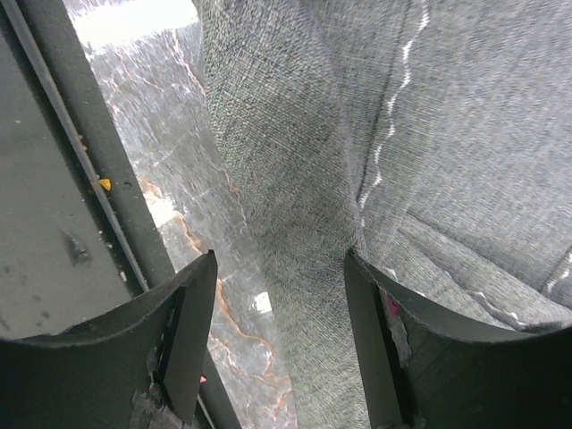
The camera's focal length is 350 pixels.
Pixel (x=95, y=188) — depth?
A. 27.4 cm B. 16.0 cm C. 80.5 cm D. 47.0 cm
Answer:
B.
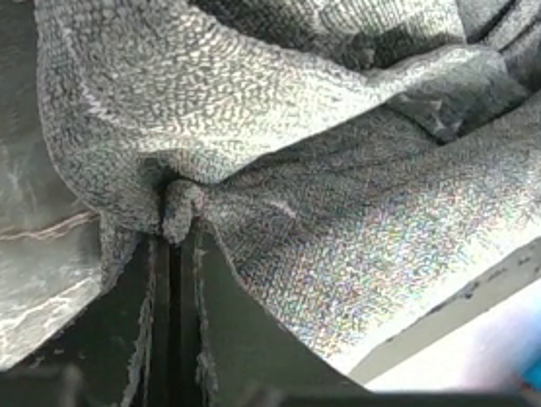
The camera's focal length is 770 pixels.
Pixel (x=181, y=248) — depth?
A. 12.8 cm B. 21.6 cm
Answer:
A.
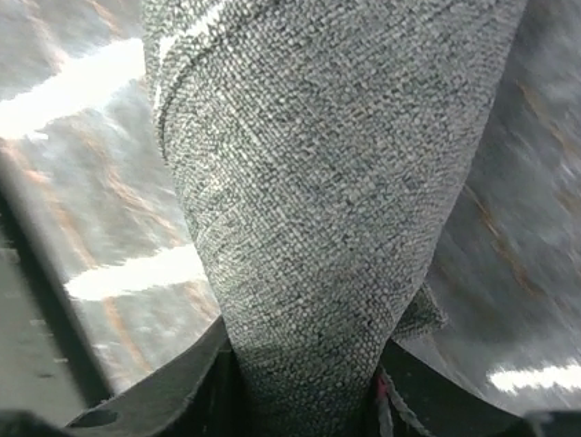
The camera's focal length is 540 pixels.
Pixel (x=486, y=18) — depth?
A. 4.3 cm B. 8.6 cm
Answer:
B.
